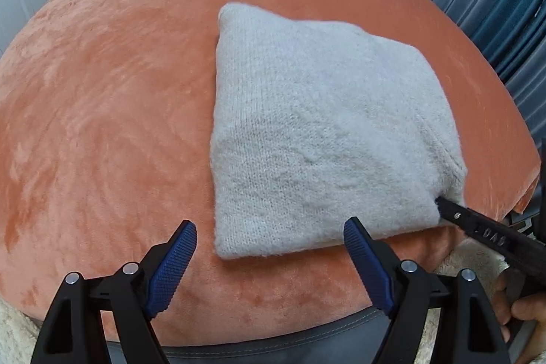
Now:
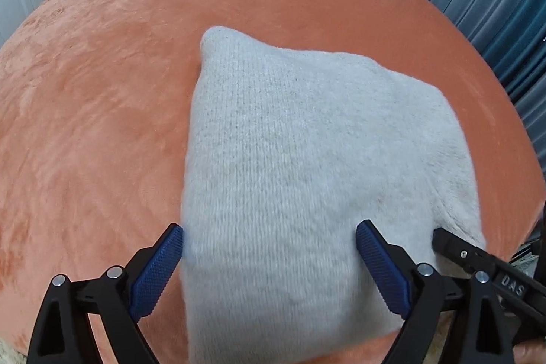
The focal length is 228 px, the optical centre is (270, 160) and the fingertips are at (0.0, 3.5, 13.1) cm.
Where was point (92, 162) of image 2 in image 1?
[124, 108]
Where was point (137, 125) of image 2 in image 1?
[164, 79]
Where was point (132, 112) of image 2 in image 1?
[159, 70]
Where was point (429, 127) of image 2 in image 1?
[405, 73]
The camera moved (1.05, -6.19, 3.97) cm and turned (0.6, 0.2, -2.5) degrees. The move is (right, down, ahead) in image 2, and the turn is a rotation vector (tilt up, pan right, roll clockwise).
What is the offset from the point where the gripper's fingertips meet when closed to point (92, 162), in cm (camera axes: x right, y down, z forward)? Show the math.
Same point in image 1: (124, 108)
Lens distortion: too large to triangulate
Depth by eye ≈ 16.3 cm
Right of the camera ≈ -16.4 cm
Down from the camera ≈ 0.2 cm
Offset = (right, down, depth) - fingertips = (-16.4, 0.2, 16.3) - (0.0, 3.5, 13.1) = (-16.4, -3.3, 3.2) cm
Would closing now pinch that exact spot? no
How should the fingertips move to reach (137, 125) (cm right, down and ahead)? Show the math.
Same point in image 1: (164, 79)
Lens distortion: too large to triangulate
Depth by eye ≈ 18.8 cm
Right of the camera ≈ -12.6 cm
Down from the camera ≈ -3.4 cm
Offset = (right, down, depth) - fingertips = (-12.6, -3.4, 18.8) - (0.0, 3.5, 13.1) = (-12.6, -6.9, 5.7) cm
Would closing now pinch that exact spot? no
